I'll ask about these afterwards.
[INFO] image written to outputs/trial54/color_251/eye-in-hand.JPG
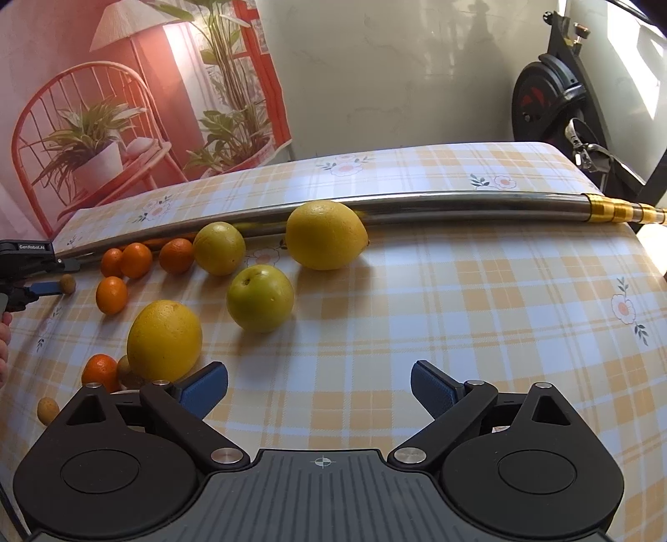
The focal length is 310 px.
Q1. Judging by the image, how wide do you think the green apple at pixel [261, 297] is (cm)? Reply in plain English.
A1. Something like 4.7 centimeters.

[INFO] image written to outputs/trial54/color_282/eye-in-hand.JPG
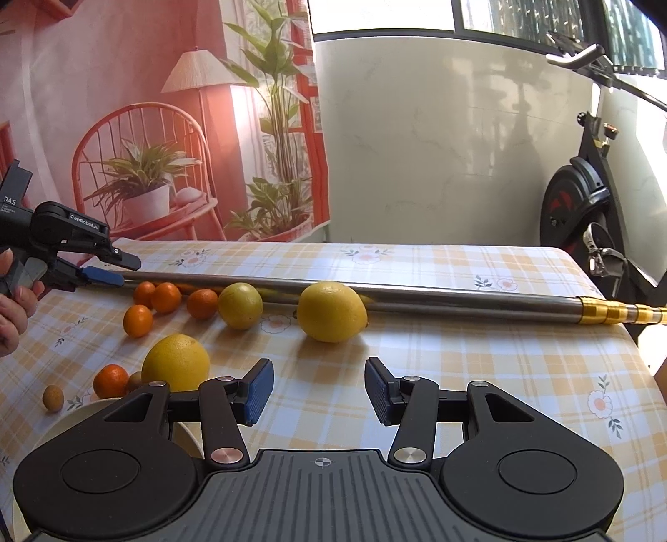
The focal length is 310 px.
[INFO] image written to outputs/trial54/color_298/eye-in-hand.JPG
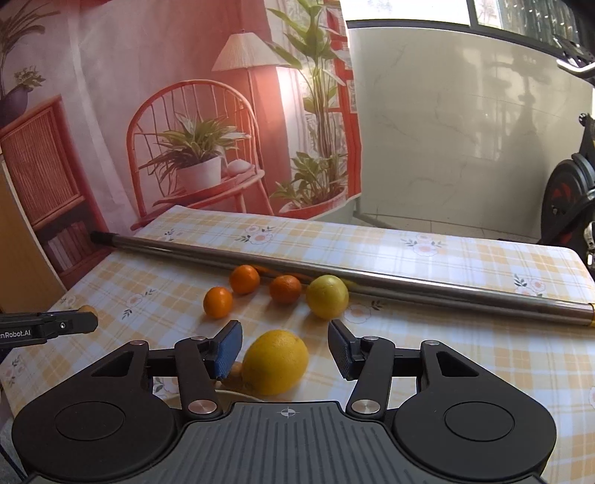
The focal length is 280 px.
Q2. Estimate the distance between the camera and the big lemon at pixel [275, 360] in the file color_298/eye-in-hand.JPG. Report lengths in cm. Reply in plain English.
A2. That's 21.6 centimeters.

